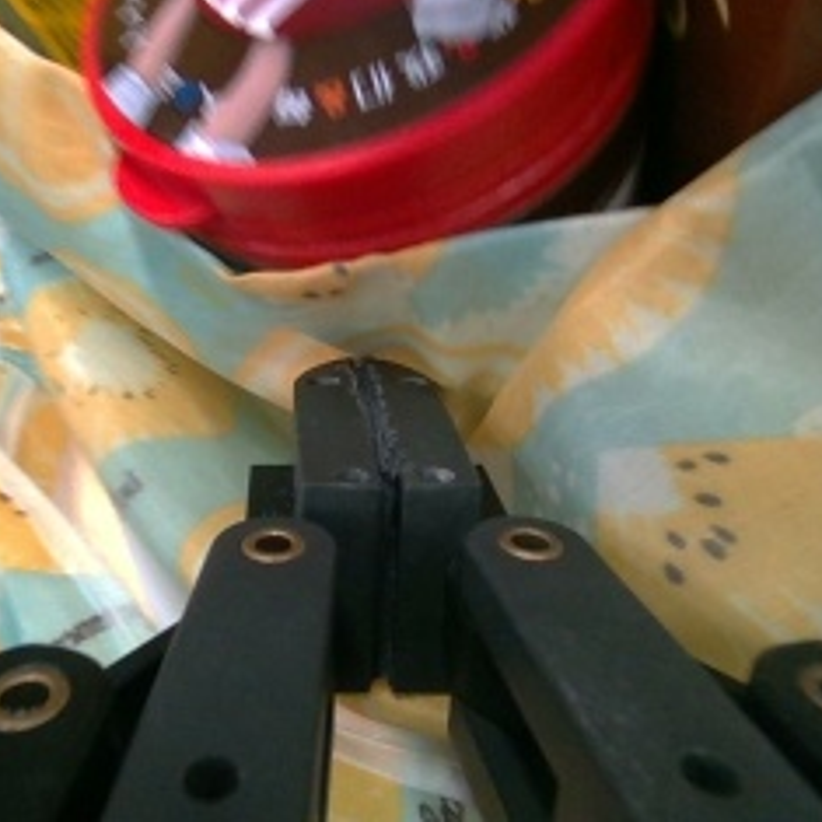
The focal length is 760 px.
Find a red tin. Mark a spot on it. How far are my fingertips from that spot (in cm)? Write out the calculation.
Where the fingertips would meet: pixel (373, 446), depth ~ 11.2 cm
Red tin: pixel (421, 131), depth ~ 6.8 cm
Forward = object depth - fingertip depth = 6.8 - 11.2 = -4.4 cm
Right of the fingertips ~ 0.1 cm
Down from the fingertips ~ -3.1 cm
Total distance = sqrt(forward**2 + right**2 + down**2) = sqrt((-4.4)**2 + 0.1**2 + (-3.1)**2) = 5.4 cm
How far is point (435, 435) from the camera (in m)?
0.086
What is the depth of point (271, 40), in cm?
7.6
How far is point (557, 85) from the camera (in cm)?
7.0
